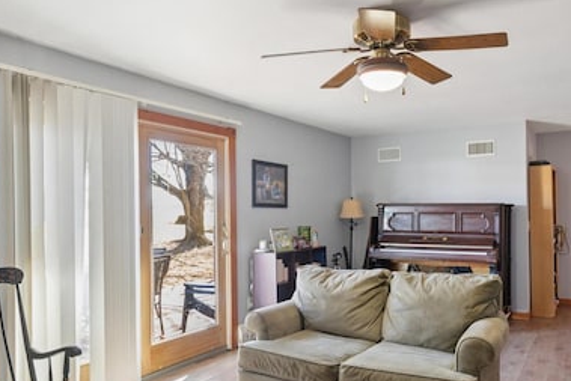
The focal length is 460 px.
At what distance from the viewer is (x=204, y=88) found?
13.5ft

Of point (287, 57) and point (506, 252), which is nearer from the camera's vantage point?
point (287, 57)

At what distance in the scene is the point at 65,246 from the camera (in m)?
3.18

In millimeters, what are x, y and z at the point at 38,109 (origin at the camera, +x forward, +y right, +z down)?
(3153, -1508, -496)

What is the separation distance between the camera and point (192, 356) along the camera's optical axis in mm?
4158

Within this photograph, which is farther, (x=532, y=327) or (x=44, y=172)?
(x=532, y=327)

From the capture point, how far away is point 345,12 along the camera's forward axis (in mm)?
2497

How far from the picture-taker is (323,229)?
5854mm

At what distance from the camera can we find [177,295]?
414 centimetres

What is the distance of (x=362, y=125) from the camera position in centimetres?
561

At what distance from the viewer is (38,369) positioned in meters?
3.06

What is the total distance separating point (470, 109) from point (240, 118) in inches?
93.5

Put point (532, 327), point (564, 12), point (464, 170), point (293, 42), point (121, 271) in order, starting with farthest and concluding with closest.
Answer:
point (464, 170)
point (532, 327)
point (121, 271)
point (293, 42)
point (564, 12)

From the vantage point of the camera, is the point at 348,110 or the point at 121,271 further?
the point at 348,110

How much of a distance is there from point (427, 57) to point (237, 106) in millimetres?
2113

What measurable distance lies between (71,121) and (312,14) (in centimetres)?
179

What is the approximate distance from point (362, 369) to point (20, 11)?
2.61 m

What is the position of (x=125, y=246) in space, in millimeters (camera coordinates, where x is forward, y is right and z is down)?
(3546, -1143, 419)

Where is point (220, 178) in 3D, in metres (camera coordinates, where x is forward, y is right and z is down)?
(4.56, -0.59, -0.11)

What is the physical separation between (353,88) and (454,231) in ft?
7.56

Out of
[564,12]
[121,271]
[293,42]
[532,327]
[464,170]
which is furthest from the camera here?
[464,170]

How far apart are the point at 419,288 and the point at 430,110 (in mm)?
2560

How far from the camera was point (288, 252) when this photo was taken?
4831 millimetres
